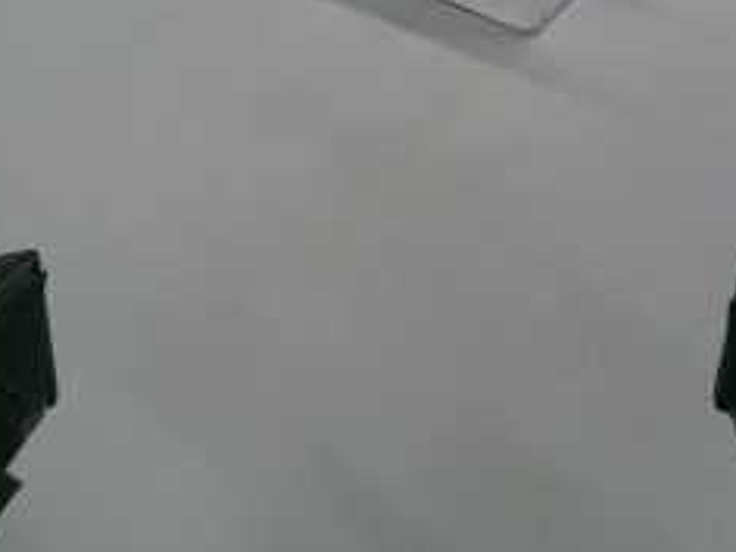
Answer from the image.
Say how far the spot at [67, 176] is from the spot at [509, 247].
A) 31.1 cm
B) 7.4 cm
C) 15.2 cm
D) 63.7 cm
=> C
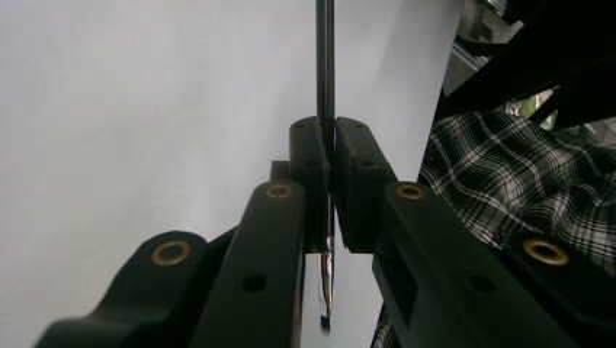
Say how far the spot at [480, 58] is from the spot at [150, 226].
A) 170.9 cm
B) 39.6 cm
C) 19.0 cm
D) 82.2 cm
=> A
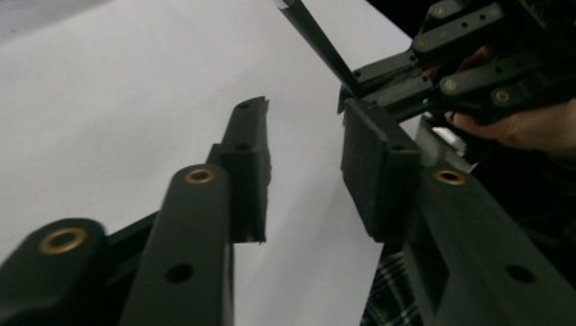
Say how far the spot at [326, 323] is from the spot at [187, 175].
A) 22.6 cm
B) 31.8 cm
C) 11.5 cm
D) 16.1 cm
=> D
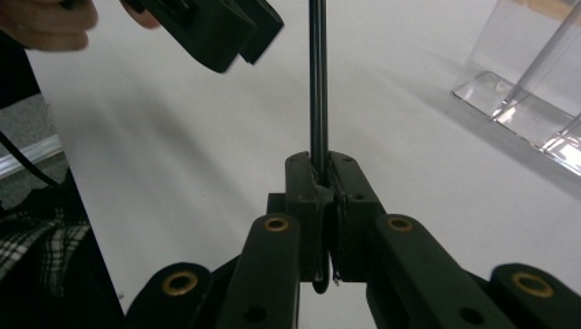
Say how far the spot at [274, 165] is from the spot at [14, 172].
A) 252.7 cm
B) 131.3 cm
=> B
